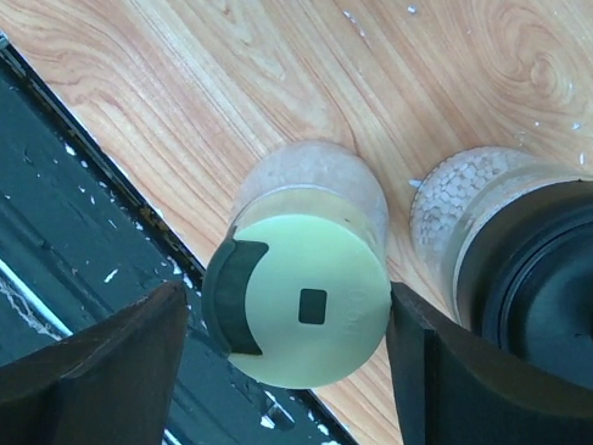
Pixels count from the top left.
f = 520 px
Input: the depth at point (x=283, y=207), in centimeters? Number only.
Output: 12.8
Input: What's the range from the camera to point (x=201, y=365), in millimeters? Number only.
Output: 255
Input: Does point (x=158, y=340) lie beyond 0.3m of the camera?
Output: no
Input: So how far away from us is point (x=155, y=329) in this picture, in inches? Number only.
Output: 4.6
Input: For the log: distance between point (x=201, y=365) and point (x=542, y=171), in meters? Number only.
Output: 0.176
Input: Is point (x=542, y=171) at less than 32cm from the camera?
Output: yes
